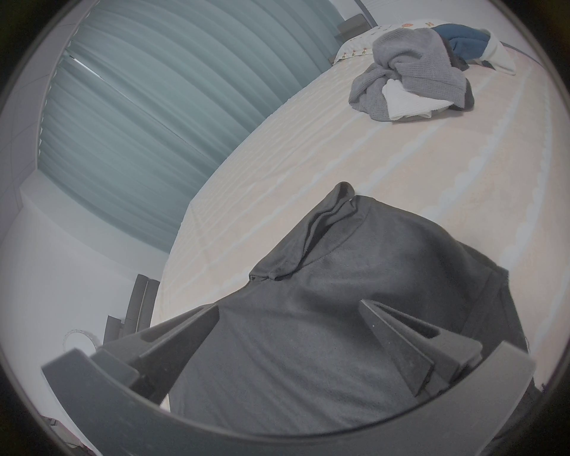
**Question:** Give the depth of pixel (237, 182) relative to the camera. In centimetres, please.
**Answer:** Roughly 50.0 cm

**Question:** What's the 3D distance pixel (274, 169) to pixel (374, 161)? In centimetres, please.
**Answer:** Roughly 23.0 cm

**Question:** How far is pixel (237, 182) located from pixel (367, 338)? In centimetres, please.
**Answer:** Roughly 52.4 cm

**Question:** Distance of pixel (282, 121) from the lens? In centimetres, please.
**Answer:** Roughly 56.3 cm

